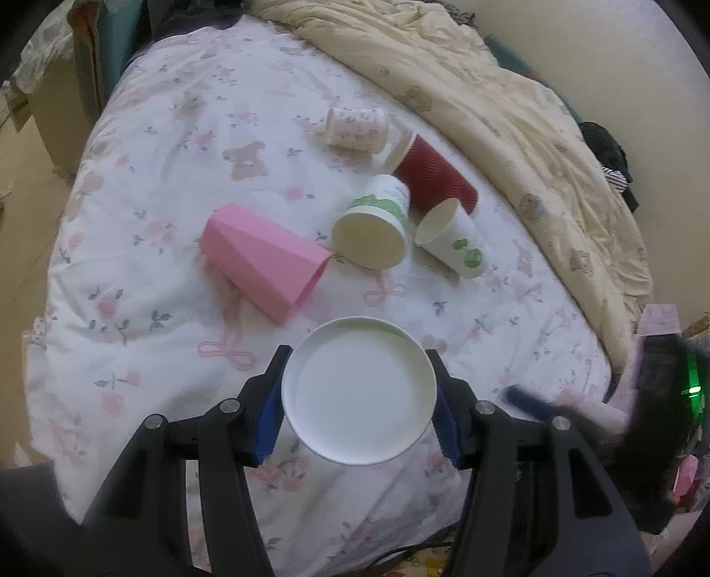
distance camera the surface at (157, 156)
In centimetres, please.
Measured from the camera, the surface at (157, 156) is 22.1 centimetres away.
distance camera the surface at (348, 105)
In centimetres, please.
Measured from the camera, the surface at (348, 105) is 39.0 centimetres away.
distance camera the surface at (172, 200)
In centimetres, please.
Measured from the camera, the surface at (172, 200) is 22.0 centimetres away.
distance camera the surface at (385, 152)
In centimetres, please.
Measured from the camera, the surface at (385, 152) is 37.1 centimetres away.
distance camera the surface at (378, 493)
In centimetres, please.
Measured from the camera, the surface at (378, 493) is 18.1 centimetres away.
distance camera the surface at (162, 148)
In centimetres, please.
Measured from the camera, the surface at (162, 148) is 22.7 centimetres away.
